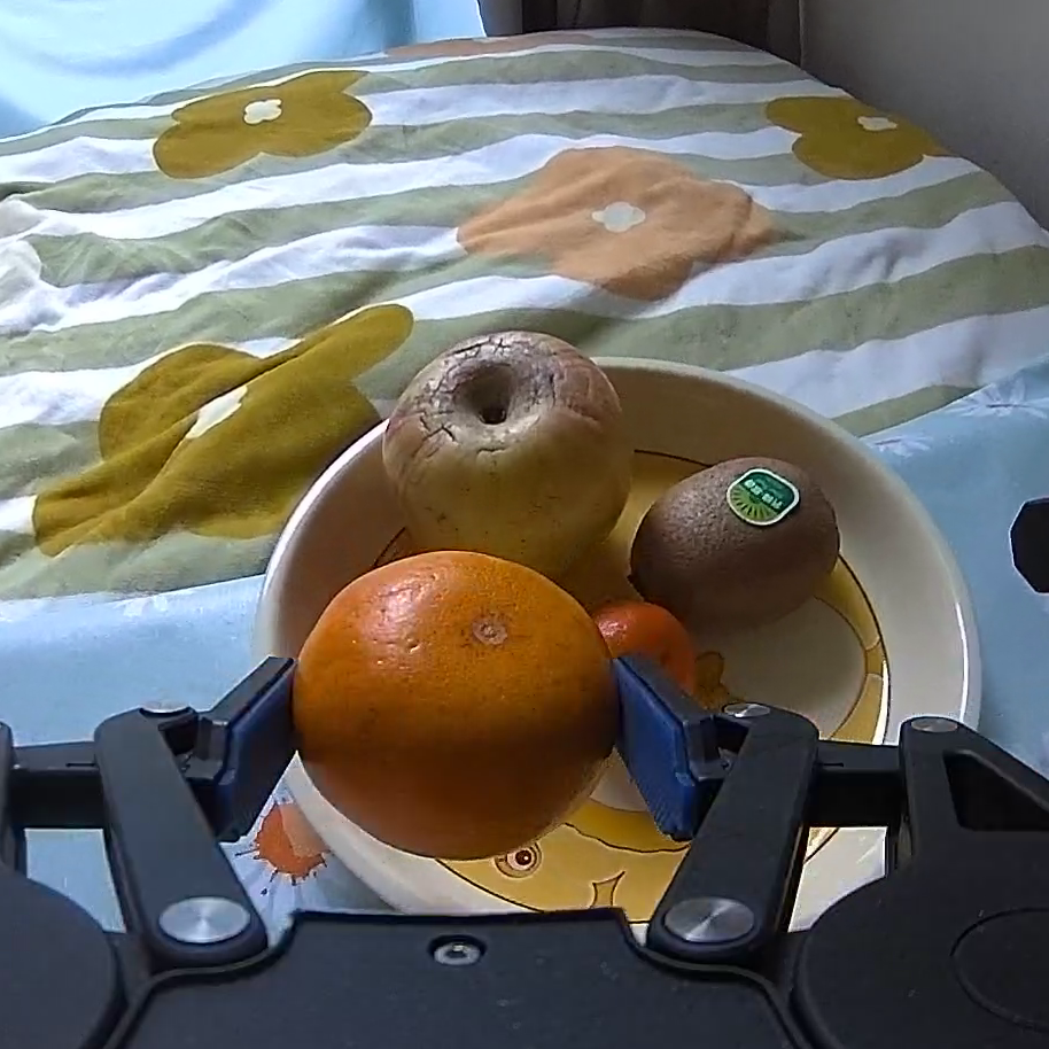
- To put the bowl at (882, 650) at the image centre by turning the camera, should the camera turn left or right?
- right
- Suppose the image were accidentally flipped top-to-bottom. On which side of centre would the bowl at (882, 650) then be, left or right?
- right
